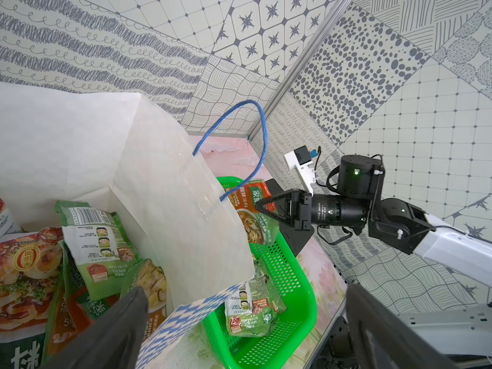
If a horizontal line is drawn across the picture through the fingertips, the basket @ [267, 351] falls below it.
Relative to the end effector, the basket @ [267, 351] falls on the right.
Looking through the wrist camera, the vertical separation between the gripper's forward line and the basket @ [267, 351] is 342 mm down.
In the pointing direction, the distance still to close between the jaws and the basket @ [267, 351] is 141 mm.
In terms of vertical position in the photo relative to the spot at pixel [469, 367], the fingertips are further up.
